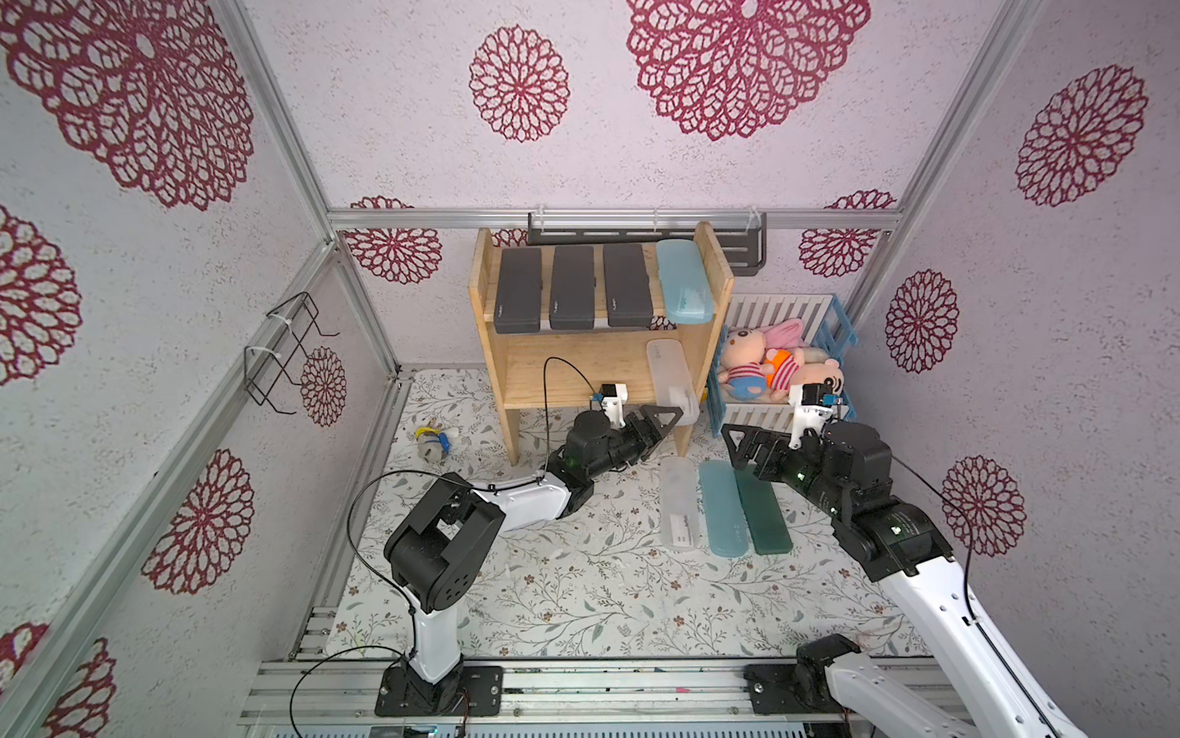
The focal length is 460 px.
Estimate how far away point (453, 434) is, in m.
1.090
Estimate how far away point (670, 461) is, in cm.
105.0
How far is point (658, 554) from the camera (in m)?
0.909
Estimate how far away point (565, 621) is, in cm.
82.9
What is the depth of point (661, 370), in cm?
92.6
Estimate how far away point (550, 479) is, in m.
0.675
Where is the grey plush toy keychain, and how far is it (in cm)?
(434, 445), 101.8 cm
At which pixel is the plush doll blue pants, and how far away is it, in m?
(744, 376), 1.067 m
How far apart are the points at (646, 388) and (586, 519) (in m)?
0.300
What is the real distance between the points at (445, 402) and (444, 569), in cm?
73.2
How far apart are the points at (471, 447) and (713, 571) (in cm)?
60.0
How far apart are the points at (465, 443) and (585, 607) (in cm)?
47.2
